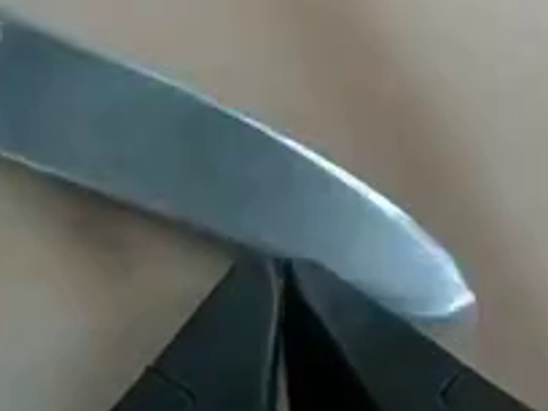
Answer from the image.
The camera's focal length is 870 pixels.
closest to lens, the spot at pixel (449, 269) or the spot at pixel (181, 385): The spot at pixel (181, 385)
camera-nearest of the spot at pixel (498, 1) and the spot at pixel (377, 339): The spot at pixel (377, 339)
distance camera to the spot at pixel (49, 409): 0.108 m
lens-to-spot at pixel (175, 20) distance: 0.120 m
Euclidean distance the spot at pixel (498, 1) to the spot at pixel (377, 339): 0.064 m
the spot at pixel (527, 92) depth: 0.124 m
